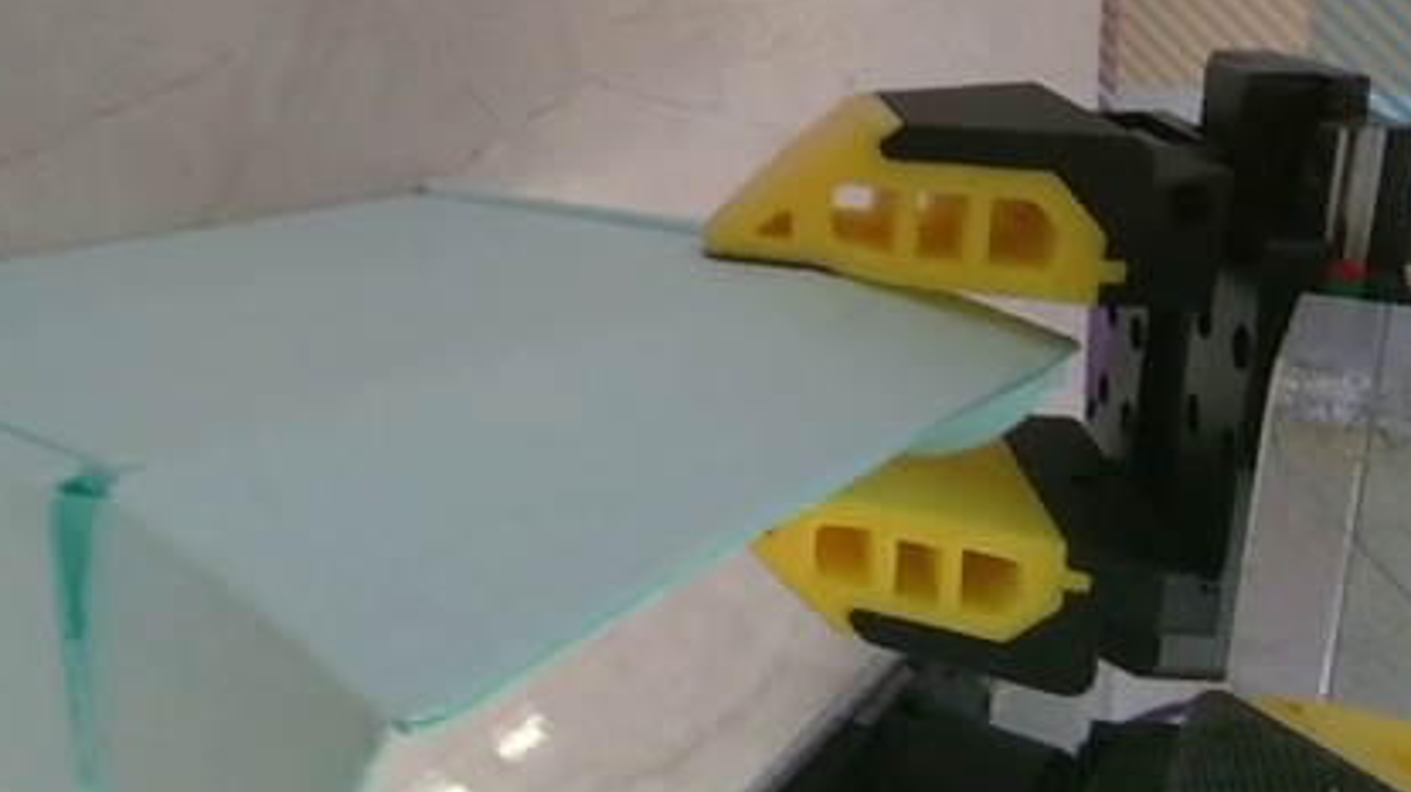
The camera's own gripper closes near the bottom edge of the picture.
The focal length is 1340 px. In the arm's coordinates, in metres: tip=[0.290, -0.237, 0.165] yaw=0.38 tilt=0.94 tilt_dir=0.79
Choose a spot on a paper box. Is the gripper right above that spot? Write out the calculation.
Paper box: pixel (358, 429)
Going straight down, the gripper lands at: (306, 684)
Error right in the picture ~ 0.029 m
Error up in the picture ~ 0.012 m
Picture right, in the arm's axes = (cos(yaw), sin(yaw)) = (cos(0.38), sin(0.38)) = (0.929, 0.371)
Picture up, in the arm's axes = (-sin(yaw), cos(yaw)) = (-0.371, 0.929)
Move = error right * picture right + error up * picture up = 0.029 * (0.929, 0.371) + 0.012 * (-0.371, 0.929) = (0.022, 0.022) m
New position = tip + move = (0.290, -0.237) + (0.022, 0.022) = (0.312, -0.215) m
Length of the move = sqrt(0.022**2 + 0.022**2) = 0.031 m
Lined up (within 0.02 m)? 0.031 >= 0.02, so no
